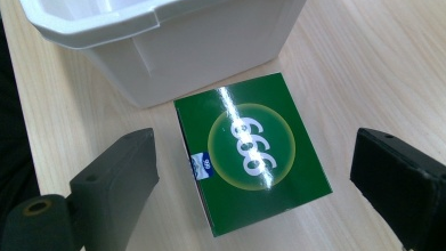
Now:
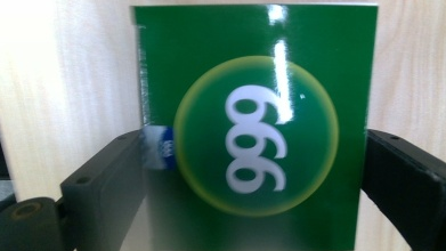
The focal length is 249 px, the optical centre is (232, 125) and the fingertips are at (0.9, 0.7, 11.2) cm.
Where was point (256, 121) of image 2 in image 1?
[248, 134]
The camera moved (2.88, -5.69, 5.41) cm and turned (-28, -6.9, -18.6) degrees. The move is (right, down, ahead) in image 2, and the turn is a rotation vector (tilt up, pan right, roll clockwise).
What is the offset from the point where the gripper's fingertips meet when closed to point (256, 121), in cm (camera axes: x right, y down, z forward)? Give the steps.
In image 1: (248, 134)
Lens distortion: small
With the camera's turn undone = (248, 134) rotated by (28, 6.9, 18.6) degrees = (299, 16)
Shift in y = 16 - 121 = -105 px
Pixels from centre = 16 - 125 = -109 px
Depth = (focal length · move down - pixels from centre · move ahead) / shift = (249 · (-5.69) - (-109) · 5.41) / (-105) = (-1416.81 - (-589.69)) / (-105) = -827.12 / (-105) = 7.9 cm
Right of the camera = (x - centre x) · depth / focal length = (256 - 232) · 7.9 / 249 = 0.8 cm
Down from the camera = (y - centre y) · depth / focal length = (121 - 125) · 7.9 / 249 = -0.1 cm
Offset = (right, down, depth) - fingertips = (0.8, -0.1, 7.9) - (0.9, 0.7, 11.2) = (-0.1, -0.8, -3.3) cm
Would closing now pinch that exact spot? maybe
